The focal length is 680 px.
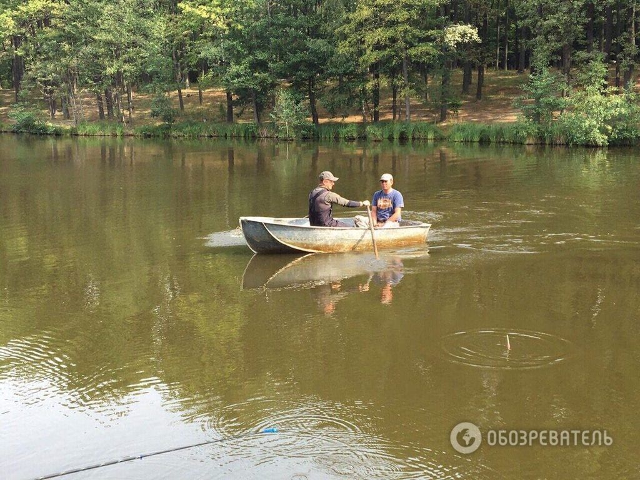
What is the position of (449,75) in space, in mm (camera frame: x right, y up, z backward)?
(8592, 10963, -45219)

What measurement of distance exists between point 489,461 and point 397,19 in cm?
3994

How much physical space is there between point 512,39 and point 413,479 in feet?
195

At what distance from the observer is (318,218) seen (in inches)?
508

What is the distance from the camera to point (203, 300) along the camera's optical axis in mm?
10031

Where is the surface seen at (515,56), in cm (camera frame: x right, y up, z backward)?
(1730, 1625, -6016)

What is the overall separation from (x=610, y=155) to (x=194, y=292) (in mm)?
24808

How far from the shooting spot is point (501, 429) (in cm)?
600

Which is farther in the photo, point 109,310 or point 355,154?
point 355,154

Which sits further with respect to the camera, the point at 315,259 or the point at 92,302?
the point at 315,259

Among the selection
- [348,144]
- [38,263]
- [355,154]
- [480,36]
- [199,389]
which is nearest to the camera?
[199,389]

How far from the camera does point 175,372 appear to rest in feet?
24.2

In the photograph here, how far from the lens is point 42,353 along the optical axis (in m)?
8.02

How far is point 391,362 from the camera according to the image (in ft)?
24.5

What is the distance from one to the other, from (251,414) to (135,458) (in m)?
1.15

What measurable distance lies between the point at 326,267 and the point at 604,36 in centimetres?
4996

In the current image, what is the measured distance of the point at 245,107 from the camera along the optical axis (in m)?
51.9

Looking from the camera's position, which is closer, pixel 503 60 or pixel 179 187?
pixel 179 187

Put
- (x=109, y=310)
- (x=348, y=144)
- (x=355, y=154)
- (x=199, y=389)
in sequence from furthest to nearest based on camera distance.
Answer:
(x=348, y=144)
(x=355, y=154)
(x=109, y=310)
(x=199, y=389)

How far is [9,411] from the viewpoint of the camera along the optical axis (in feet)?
21.4

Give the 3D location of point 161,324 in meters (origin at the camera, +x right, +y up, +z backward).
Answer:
(-2.09, -1.11, -8.98)

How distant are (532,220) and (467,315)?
24.7 feet

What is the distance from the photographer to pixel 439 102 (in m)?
45.0
